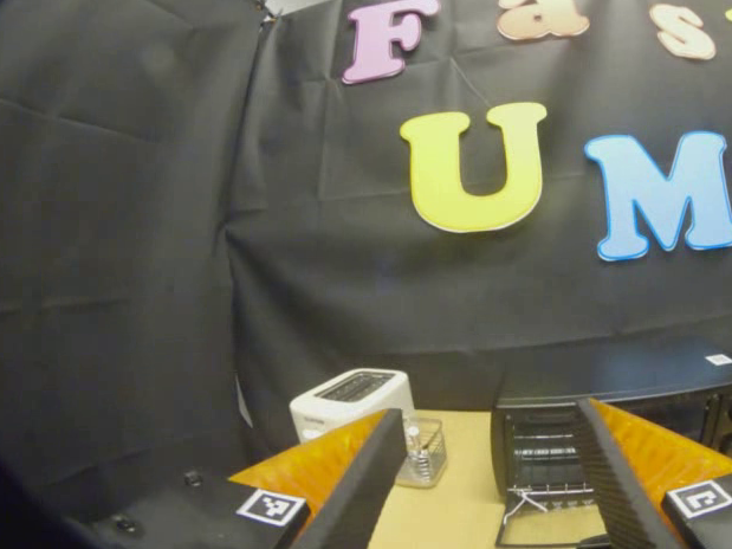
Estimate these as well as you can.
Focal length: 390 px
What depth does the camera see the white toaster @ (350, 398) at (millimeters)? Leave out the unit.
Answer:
563
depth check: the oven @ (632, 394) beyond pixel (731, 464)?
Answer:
Yes.
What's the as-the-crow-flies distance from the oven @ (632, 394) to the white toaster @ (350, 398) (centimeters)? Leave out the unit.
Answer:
39.6
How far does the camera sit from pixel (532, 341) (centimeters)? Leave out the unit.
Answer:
71.1
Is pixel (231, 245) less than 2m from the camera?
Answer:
Yes.
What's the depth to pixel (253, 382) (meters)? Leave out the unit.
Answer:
1.006
